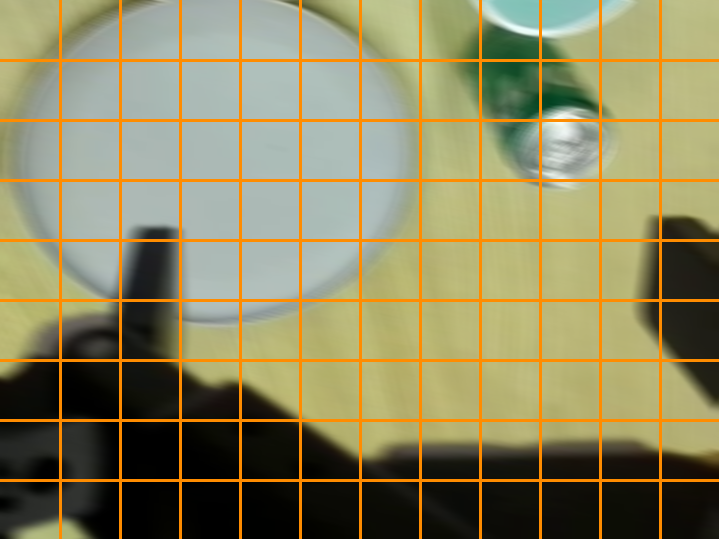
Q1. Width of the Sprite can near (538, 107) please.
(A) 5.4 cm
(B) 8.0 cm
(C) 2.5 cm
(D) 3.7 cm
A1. A

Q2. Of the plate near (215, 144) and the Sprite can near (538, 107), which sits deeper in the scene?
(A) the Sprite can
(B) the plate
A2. B

